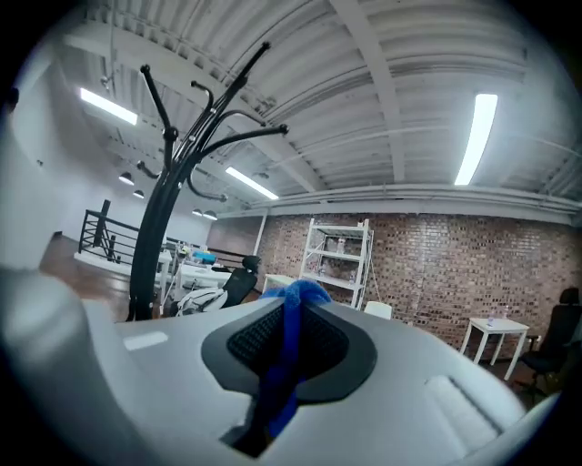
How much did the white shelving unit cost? I can't tell its price from the photo.
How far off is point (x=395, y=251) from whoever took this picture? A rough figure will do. 2.0 metres
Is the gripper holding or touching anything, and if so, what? Something blue and fuzzy-looking
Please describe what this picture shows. A wide-angle view of a large room with a white beamed ceiling, bright lights, a brick wall, white shelves, a small table and a black coat stand, seen over a pale gripper with something blue at its center.
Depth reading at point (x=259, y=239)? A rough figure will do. 4.2 metres
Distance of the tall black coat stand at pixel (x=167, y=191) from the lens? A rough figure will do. 0.2 metres
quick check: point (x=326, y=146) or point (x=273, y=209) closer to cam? point (x=326, y=146)
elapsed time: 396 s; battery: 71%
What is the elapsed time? 396 s
